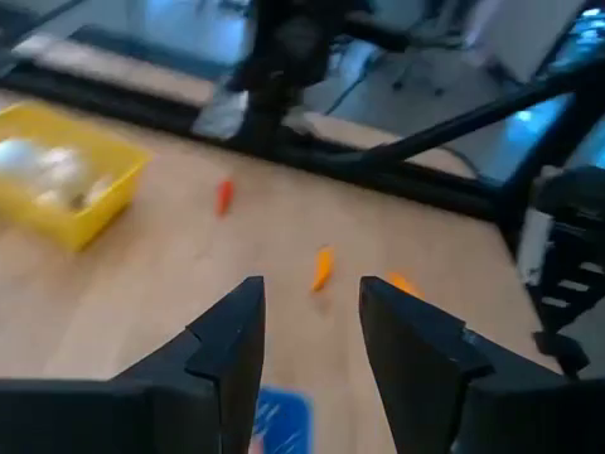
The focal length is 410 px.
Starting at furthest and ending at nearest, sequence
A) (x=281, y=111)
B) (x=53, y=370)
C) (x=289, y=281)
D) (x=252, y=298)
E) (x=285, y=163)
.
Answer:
(x=285, y=163) > (x=281, y=111) > (x=289, y=281) > (x=53, y=370) > (x=252, y=298)

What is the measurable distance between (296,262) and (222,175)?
0.15 m

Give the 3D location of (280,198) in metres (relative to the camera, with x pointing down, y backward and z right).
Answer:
(-0.034, -0.497, -0.028)

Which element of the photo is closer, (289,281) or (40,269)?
(40,269)

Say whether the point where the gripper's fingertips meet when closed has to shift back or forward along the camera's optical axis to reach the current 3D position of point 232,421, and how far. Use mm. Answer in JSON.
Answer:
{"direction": "back", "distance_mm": 43}

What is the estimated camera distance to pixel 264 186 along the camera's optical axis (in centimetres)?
50.5

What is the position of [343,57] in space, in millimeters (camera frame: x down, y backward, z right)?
(-191, -465, 45)

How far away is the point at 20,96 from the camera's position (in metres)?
0.49

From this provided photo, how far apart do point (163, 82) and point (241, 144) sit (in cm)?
18.5

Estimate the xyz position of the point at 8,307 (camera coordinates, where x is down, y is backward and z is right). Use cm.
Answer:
(6.2, -30.1, -22.9)

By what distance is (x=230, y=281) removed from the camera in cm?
38.3

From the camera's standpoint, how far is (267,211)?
472mm

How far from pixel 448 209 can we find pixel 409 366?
0.54 m

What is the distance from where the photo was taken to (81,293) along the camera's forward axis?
32.8cm

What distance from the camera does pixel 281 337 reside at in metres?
0.36

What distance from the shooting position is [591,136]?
1.758ft

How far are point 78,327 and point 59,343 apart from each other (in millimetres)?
18

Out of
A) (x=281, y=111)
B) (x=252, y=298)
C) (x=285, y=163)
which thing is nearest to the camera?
(x=252, y=298)

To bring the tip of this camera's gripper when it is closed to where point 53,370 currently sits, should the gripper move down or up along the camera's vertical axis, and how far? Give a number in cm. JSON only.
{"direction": "down", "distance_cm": 8.3}

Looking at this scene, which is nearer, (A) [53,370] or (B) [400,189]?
(A) [53,370]

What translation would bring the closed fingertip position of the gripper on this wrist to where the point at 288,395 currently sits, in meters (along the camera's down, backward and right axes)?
(0.088, -0.151, -0.013)

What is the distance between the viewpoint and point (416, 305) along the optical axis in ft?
0.28

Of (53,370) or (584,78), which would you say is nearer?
(53,370)

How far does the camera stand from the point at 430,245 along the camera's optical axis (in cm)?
51.4

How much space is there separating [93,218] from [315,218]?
24.3cm

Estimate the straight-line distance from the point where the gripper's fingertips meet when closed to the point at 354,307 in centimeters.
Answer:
30.6

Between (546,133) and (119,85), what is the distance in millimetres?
581
